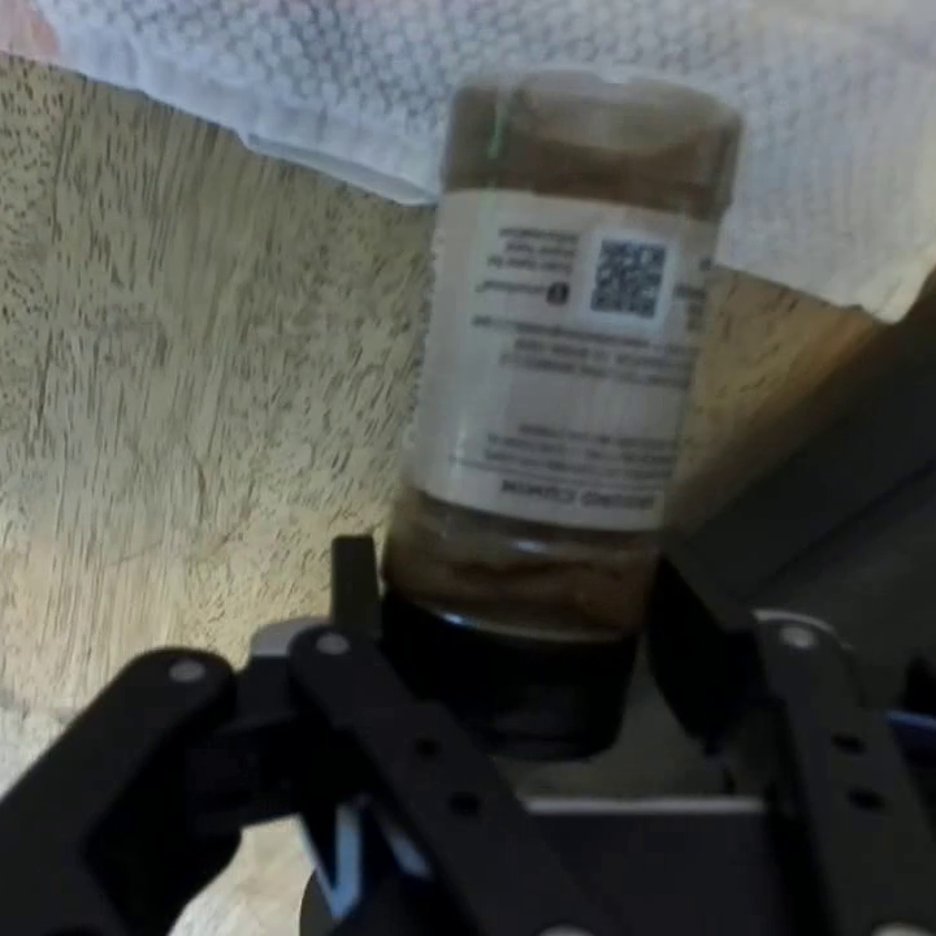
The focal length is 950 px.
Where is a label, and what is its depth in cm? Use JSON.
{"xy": [571, 277], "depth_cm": 12.9}
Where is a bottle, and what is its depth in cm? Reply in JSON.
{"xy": [588, 167], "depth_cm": 12.8}
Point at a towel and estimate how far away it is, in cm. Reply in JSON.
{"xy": [906, 99], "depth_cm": 21.0}
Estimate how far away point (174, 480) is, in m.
0.289
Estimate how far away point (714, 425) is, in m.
0.272
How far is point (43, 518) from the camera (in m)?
0.300
